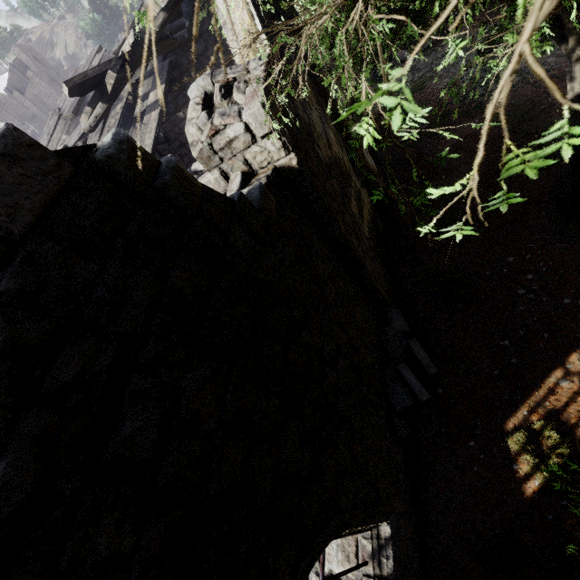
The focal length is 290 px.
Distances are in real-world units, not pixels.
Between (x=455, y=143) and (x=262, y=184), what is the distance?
10.2m

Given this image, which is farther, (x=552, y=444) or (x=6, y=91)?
(x=6, y=91)

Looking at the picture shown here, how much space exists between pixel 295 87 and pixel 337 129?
2.90 meters

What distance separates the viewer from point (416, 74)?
14812 millimetres

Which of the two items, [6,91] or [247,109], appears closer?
[247,109]

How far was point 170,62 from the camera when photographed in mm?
8930

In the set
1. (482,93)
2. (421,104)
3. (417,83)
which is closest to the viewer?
(482,93)

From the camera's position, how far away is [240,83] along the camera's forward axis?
13.4 ft

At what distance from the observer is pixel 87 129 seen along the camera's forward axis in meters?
8.25

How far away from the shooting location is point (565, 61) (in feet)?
31.7

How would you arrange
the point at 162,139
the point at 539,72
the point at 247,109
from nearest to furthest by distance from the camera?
the point at 539,72
the point at 247,109
the point at 162,139

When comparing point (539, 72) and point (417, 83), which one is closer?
point (539, 72)

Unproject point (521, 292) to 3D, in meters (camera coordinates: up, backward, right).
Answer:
(-0.05, -6.68, 5.33)

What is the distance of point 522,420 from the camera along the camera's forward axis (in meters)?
5.50

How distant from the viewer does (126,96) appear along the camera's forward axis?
31.1 ft

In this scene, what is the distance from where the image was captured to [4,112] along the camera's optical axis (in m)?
57.3

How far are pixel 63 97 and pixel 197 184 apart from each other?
45.0 ft

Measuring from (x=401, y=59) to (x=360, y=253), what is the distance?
16719 mm

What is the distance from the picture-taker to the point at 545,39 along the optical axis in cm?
268

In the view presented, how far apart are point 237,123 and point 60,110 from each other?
1198 cm

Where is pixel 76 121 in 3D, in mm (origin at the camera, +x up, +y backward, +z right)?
(5937, -10242, -7538)

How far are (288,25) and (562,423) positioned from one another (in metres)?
9.39

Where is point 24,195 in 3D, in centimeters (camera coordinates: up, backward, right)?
(50, -154, -141)
